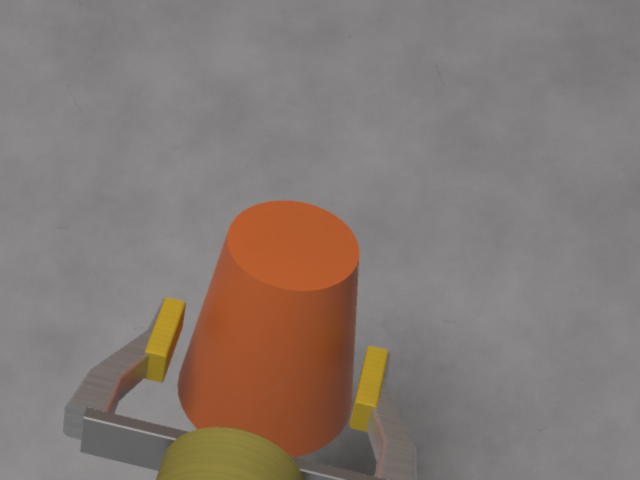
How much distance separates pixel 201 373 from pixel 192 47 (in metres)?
0.406

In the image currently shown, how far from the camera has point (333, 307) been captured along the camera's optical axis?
0.678 m

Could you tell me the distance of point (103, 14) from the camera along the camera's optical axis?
108.5cm

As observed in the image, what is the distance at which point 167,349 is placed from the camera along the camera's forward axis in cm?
68.1

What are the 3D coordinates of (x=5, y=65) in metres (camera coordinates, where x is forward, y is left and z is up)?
(1.071, 0.205, 0.114)

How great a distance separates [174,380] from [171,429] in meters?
0.327

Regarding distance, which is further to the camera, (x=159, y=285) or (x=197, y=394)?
(x=159, y=285)

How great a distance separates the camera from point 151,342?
0.682m

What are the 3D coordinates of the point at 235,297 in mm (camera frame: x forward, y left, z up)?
(678, 35, -24)

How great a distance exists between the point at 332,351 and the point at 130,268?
33.5 cm

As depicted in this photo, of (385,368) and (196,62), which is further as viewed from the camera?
(196,62)

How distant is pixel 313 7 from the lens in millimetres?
1081

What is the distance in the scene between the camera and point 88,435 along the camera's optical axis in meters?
0.650

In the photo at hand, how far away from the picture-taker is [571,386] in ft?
3.150

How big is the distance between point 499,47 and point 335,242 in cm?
40.7

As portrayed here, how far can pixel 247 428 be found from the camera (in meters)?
0.707

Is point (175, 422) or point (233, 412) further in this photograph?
point (175, 422)
